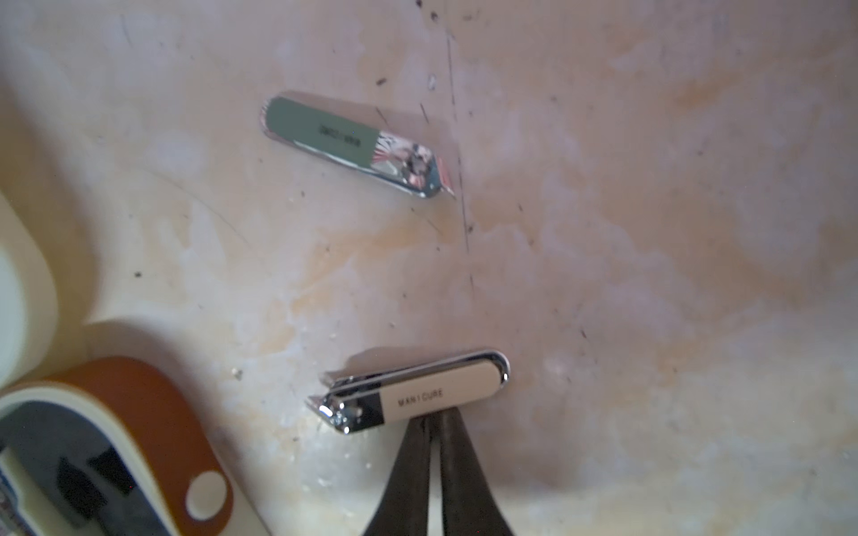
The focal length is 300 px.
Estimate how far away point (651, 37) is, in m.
0.088
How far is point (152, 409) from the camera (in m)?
0.095
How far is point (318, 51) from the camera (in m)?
0.094
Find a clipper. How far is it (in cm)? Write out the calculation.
Location: (364, 400)
Edge pixels: (313, 410), (509, 374)
Apparent span = √((509 − 313)² + (410 − 374)²) = 199 px
Actual span ≈ 6.7 cm
Depth = focal length × actual span / apparent span = 300 × 6.7 / 199 = 10.1 cm
